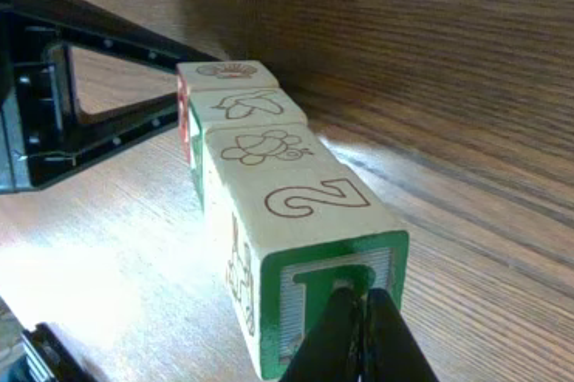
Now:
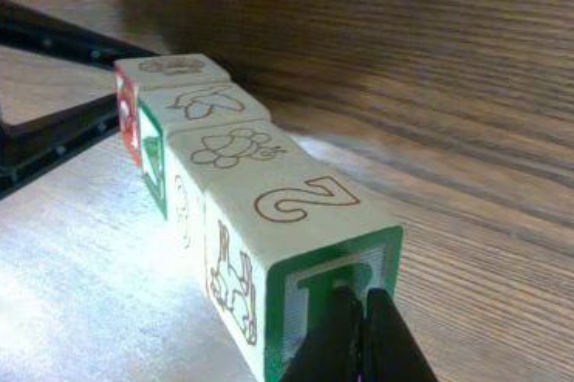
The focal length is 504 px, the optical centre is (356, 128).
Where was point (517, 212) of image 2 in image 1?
[515, 244]
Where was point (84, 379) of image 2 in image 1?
[139, 358]
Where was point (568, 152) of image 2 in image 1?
[564, 189]
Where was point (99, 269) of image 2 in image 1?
[155, 258]
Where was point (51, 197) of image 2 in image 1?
[121, 188]
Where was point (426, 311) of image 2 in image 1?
[429, 333]
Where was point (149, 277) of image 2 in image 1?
[194, 270]
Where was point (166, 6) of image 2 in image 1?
[217, 25]
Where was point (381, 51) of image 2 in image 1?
[395, 77]
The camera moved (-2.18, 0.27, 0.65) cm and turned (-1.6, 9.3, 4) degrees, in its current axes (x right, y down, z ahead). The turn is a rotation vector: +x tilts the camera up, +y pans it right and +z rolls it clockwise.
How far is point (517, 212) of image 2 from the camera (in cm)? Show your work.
In image 1: (515, 244)
Lens distortion: small
Corrected for the turn = (515, 244) rotated by (1.6, -9.3, -4) degrees = (435, 217)
Disparity in x = 435 - 517 = -82 px
Pixels from centre = 435 - 356 = 79 px
Depth = (focal length · move right - pixels from centre · move ahead) / disparity = (504 · (-2.18) - 79 · 0.65) / (-82) = (-1098.72 - 51.35) / (-82) = -1150.07 / (-82) = 14.0 cm
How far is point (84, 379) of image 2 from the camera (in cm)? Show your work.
In image 1: (139, 358)
Lens distortion: small
Corrected for the turn = (139, 358) rotated by (1.6, -9.3, -4) degrees = (56, 379)
Disparity in x = 56 - 84 = -28 px
Pixels from centre = 56 - 356 = -300 px
Depth = (focal length · move right - pixels from centre · move ahead) / disparity = (504 · (-2.18) - (-300) · 0.65) / (-28) = (-1098.72 - (-195)) / (-28) = -903.72 / (-28) = 32.3 cm
